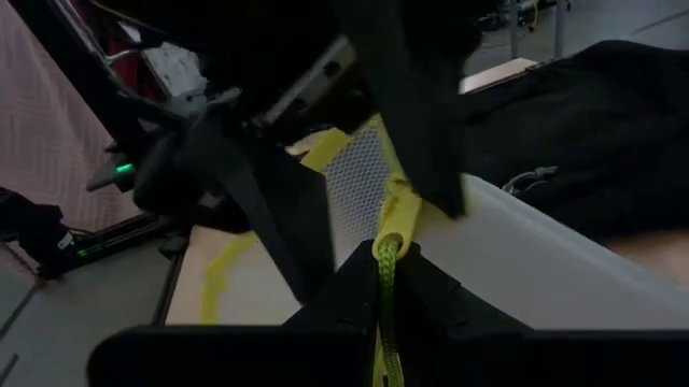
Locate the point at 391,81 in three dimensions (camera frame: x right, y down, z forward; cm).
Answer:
(1.2, -3.1, 9.4)

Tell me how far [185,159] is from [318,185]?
0.176 ft

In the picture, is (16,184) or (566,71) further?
(16,184)

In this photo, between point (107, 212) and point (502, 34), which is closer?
point (107, 212)

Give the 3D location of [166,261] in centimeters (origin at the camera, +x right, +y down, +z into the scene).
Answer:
(-28.7, 10.6, 55.3)

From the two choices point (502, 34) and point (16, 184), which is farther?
point (502, 34)

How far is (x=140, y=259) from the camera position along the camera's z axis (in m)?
0.580

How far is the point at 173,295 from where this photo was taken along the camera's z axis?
1.579 feet

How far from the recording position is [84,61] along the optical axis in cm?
45.9

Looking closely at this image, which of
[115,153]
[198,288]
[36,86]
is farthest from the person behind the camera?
[36,86]

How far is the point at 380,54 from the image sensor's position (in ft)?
0.322

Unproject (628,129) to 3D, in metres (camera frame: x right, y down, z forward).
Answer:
(0.300, -0.070, 0.369)

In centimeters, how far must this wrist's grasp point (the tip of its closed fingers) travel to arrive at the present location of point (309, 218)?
3.2

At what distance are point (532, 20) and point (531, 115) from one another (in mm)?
3766

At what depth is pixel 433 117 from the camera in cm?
9.5

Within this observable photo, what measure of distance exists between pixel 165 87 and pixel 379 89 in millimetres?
2315

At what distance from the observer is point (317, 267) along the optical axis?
0.109m

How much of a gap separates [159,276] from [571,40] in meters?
3.598

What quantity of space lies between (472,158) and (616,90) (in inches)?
7.57

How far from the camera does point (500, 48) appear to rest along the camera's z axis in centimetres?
328.5

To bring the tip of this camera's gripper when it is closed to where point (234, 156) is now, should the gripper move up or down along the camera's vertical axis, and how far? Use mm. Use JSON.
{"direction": "up", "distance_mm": 33}

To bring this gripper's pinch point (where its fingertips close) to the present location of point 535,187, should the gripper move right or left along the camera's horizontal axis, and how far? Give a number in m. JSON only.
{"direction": "right", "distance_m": 0.184}

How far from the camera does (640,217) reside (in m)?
0.318

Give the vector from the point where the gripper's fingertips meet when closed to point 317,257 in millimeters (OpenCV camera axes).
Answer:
(-20, 2, 4)

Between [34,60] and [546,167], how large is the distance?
2.163 meters

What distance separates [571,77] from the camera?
0.498 metres

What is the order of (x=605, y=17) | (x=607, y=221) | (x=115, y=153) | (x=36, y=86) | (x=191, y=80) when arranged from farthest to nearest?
(x=605, y=17)
(x=191, y=80)
(x=36, y=86)
(x=115, y=153)
(x=607, y=221)
